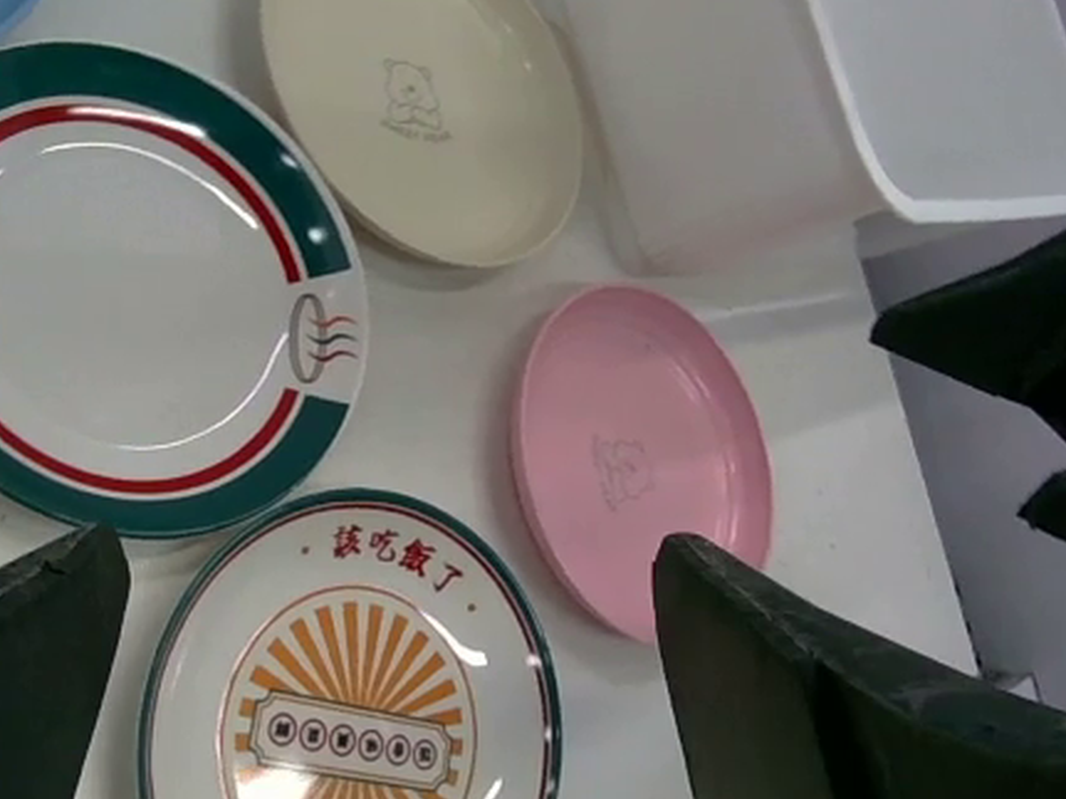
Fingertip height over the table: 24 centimetres
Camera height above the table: 36 centimetres
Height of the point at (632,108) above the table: 5 centimetres
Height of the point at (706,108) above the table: 9 centimetres
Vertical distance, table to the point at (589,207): 0 centimetres
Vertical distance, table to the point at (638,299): 2 centimetres
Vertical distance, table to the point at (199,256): 0 centimetres
